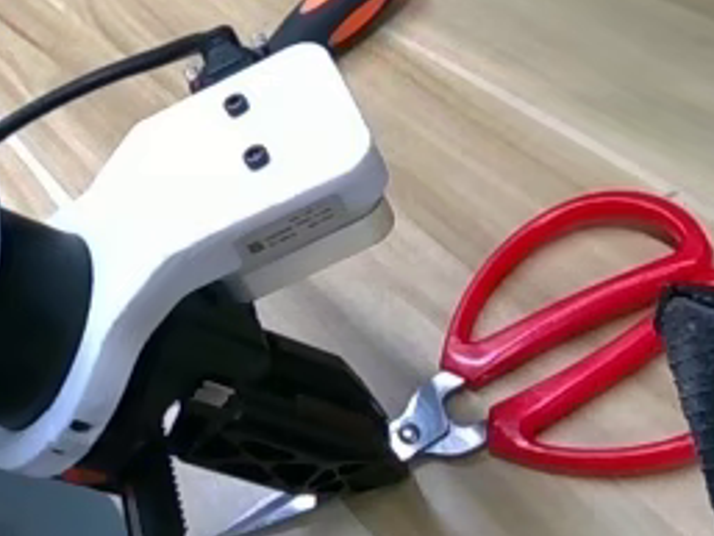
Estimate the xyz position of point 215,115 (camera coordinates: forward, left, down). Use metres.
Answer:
(0.237, 0.031, -0.033)

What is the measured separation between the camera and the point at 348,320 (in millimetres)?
355

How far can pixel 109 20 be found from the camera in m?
0.507

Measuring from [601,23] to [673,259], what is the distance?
0.116 metres

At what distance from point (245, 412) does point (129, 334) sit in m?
0.045

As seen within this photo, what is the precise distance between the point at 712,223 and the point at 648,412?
2.57 inches

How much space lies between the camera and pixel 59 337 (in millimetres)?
224

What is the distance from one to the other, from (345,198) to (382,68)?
21.4cm

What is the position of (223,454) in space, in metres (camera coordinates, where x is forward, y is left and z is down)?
(0.273, 0.033, 0.046)

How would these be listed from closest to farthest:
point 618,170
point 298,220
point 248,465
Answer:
point 298,220 → point 248,465 → point 618,170

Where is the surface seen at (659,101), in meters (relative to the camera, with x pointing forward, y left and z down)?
(0.373, -0.097, -0.055)

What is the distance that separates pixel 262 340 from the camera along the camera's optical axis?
10.24 inches

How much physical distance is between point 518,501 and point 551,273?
0.076 meters

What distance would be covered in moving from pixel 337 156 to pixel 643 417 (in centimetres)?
13.1

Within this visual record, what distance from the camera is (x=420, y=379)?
13.19 inches

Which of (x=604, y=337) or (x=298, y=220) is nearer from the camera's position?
(x=298, y=220)

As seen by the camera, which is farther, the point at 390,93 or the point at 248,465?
the point at 390,93

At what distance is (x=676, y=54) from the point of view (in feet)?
1.257

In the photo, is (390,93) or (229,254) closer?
(229,254)

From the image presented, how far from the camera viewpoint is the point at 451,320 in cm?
33.7

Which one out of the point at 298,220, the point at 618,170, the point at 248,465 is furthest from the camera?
the point at 618,170

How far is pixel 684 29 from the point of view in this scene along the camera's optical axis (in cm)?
38.9

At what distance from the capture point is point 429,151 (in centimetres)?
39.1
